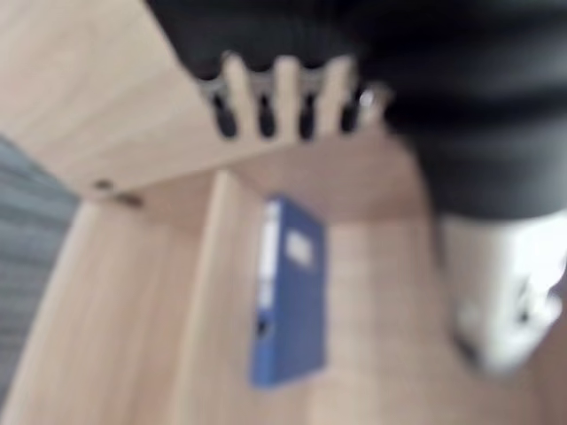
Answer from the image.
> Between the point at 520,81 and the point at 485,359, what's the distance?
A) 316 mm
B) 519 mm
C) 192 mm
C) 192 mm
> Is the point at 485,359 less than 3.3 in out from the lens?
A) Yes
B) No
B) No
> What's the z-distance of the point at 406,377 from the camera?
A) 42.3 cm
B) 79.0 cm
A) 42.3 cm
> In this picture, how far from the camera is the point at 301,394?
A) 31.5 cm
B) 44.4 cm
B) 44.4 cm
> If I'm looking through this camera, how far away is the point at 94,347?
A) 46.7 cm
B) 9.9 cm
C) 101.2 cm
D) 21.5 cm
A) 46.7 cm
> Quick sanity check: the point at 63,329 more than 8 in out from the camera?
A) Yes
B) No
A) Yes
